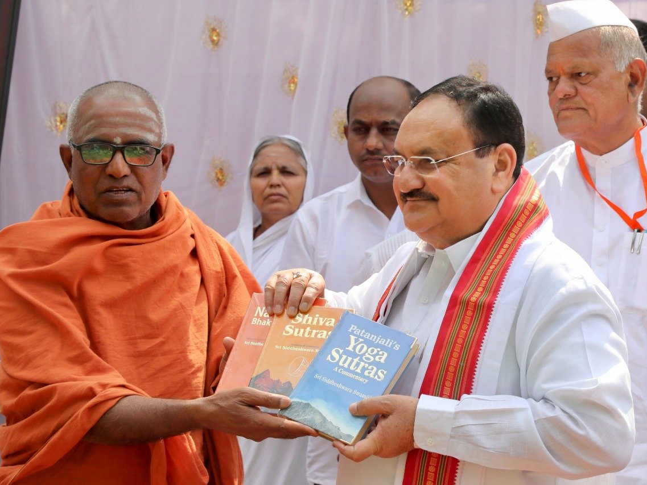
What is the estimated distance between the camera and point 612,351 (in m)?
1.88

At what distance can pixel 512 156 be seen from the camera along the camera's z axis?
2173 mm

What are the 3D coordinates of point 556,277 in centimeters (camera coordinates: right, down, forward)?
(59, 9, 198)

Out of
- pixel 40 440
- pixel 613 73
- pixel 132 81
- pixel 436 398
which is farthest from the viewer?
pixel 132 81

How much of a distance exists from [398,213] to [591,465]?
231cm

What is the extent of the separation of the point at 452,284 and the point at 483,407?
1.32 ft

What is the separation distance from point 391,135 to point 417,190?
2.07 metres

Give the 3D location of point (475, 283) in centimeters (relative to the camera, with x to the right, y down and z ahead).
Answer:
(41, 11, 211)

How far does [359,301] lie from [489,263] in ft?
2.02

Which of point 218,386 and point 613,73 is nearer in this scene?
point 218,386

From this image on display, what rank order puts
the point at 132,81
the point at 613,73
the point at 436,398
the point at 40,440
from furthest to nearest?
the point at 132,81
the point at 613,73
the point at 40,440
the point at 436,398

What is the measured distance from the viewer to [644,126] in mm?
3382

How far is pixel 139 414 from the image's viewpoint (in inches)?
91.1

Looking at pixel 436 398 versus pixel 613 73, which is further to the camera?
pixel 613 73

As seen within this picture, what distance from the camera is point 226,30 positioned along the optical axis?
5.04 meters

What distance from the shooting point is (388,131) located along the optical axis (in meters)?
4.19

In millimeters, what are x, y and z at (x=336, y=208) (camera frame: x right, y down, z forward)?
(68, -186, 4270)

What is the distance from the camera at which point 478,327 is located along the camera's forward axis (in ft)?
6.69

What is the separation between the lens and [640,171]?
3.29 metres

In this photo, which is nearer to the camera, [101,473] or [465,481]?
[465,481]

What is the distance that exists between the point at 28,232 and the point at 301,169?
2266 millimetres

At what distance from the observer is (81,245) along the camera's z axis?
8.52 ft

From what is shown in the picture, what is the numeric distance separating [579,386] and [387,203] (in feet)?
8.06
